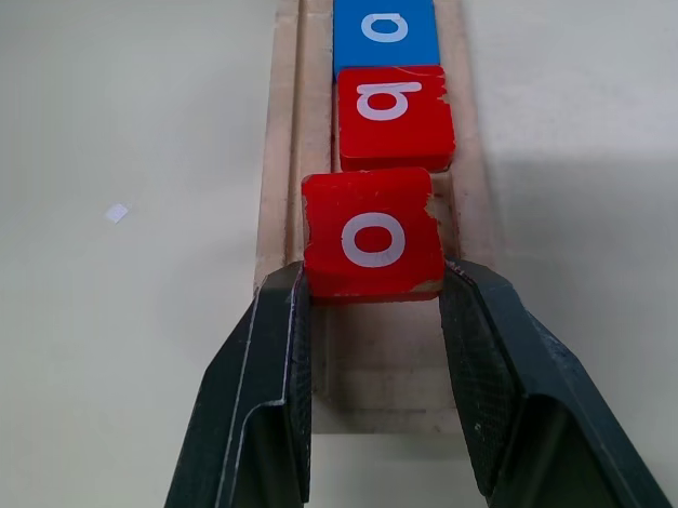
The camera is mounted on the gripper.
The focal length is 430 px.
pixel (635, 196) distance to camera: 118 millimeters.
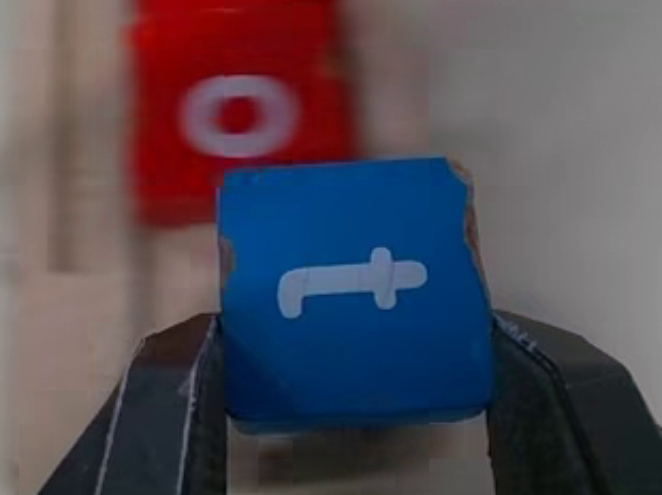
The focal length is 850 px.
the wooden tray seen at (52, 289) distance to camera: 120 millimeters.
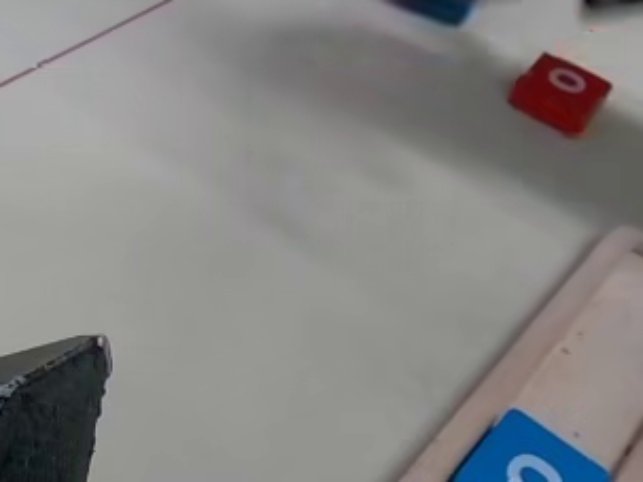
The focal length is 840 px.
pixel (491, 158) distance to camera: 290 millimeters.
